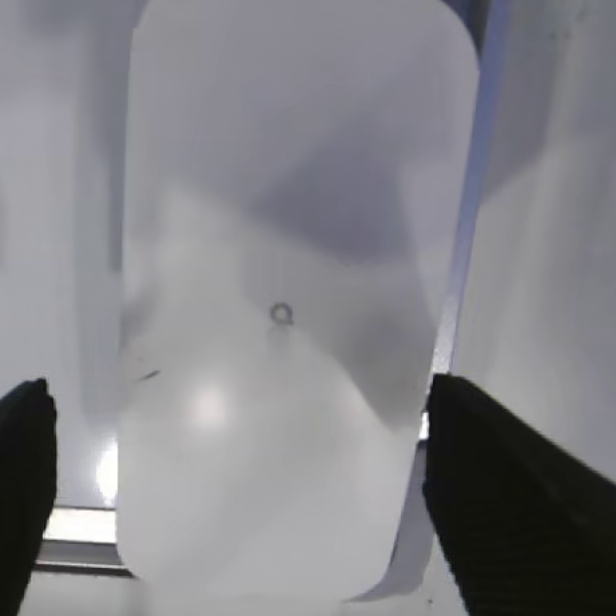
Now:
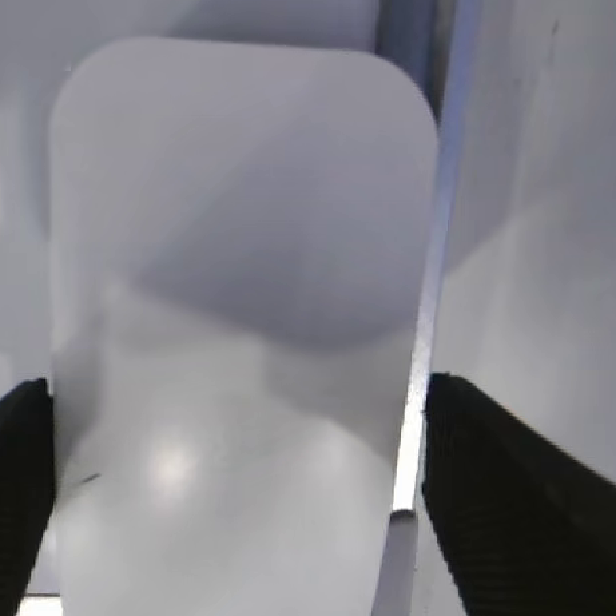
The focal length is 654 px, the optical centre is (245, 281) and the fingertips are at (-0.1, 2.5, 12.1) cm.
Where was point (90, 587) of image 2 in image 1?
[137, 498]
